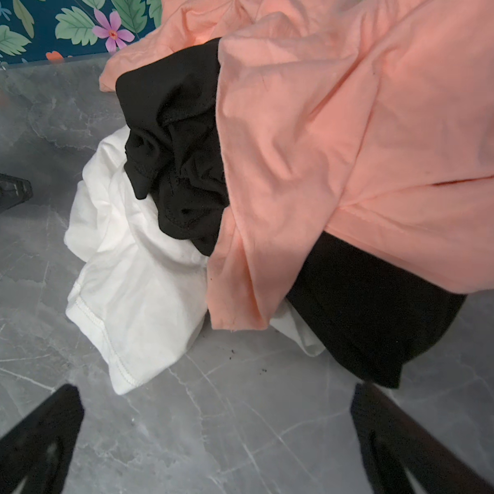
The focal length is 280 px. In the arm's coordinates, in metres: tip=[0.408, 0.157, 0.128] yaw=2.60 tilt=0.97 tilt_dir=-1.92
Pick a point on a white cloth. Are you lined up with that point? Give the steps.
White cloth: pixel (137, 306)
Going straight down, the gripper lands at: (254, 392)
Offset right in the image ~ -0.078 m
Offset up in the image ~ 0.054 m
Image right, in the arm's axes = (cos(yaw), sin(yaw)) = (cos(2.60), sin(2.60)) = (-0.857, 0.516)
Image up, in the arm's axes = (-sin(yaw), cos(yaw)) = (-0.516, -0.857)
Move = offset right * image right + offset up * image up = -0.078 * (-0.857, 0.516) + 0.054 * (-0.516, -0.857) = (0.039, -0.087) m
Target = tip + move = (0.408, 0.157) + (0.039, -0.087) = (0.447, 0.070) m
Length of the move = sqrt(0.039**2 + (-0.087)**2) = 0.095 m
Lined up (within 0.02 m)? 0.095 >= 0.02, so no
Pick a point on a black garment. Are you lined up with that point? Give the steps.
Black garment: pixel (168, 91)
Going straight down, the gripper lands at: (254, 392)
Offset right in the image ~ -0.027 m
Offset up in the image ~ 0.155 m
Image right, in the arm's axes = (cos(yaw), sin(yaw)) = (cos(2.60), sin(2.60)) = (-0.857, 0.516)
Image up, in the arm's axes = (-sin(yaw), cos(yaw)) = (-0.516, -0.857)
Move = offset right * image right + offset up * image up = -0.027 * (-0.857, 0.516) + 0.155 * (-0.516, -0.857) = (-0.057, -0.147) m
Target = tip + move = (0.408, 0.157) + (-0.057, -0.147) = (0.351, 0.010) m
Length of the move = sqrt((-0.057)**2 + (-0.147)**2) = 0.158 m
Lined up (within 0.02 m)? 0.158 >= 0.02, so no
